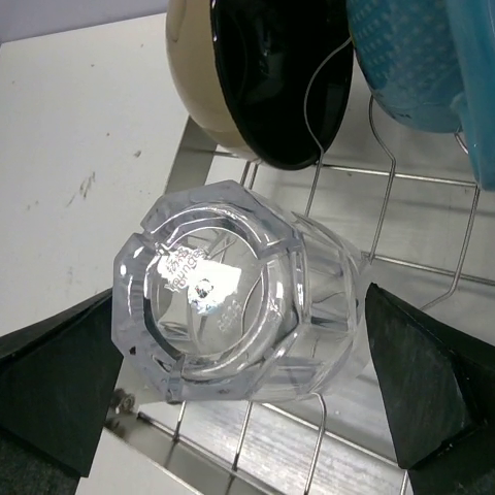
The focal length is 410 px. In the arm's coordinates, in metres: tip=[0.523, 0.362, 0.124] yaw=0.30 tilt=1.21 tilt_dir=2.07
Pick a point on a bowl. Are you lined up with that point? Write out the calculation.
Bowl: pixel (274, 83)
Where the gripper would land if lowered straight down: (247, 295)
Gap right in the image ≈ -0.003 m
Gap up in the image ≈ 0.114 m
Image right, in the arm's axes = (cos(yaw), sin(yaw)) = (cos(0.30), sin(0.30)) = (0.955, 0.296)
Image up, in the arm's axes = (-sin(yaw), cos(yaw)) = (-0.296, 0.955)
Move = gap right × image right + gap up × image up = -0.003 × (0.955, 0.296) + 0.114 × (-0.296, 0.955) = (-0.037, 0.108) m
Goal = tip + move = (0.523, 0.362) + (-0.037, 0.108) = (0.486, 0.470) m
Length of the move = √((-0.037)² + 0.108²) = 0.114 m
Lined up (within 0.02 m)? 0.114 ≥ 0.02, so no
